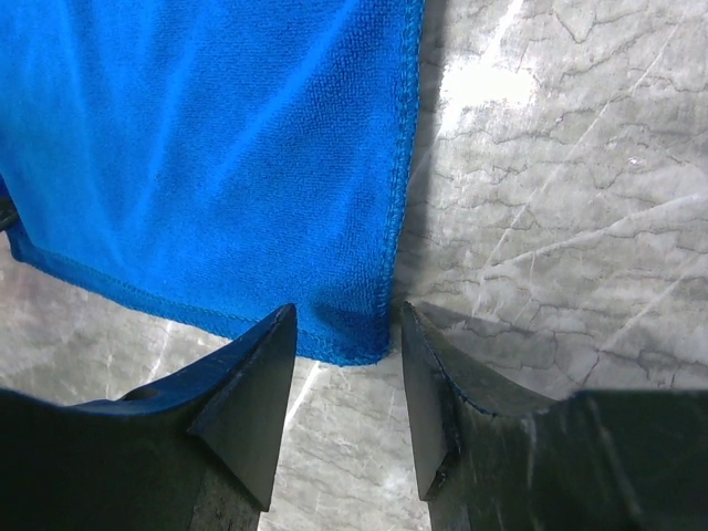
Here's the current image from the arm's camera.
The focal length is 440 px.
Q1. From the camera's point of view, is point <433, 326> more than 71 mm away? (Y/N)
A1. Y

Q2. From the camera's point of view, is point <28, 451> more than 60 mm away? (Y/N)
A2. N

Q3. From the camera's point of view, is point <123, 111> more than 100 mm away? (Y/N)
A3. Y

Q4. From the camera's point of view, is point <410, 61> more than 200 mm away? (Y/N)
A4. N

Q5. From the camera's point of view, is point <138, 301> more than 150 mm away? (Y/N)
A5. Y

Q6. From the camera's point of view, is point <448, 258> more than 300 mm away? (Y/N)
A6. N

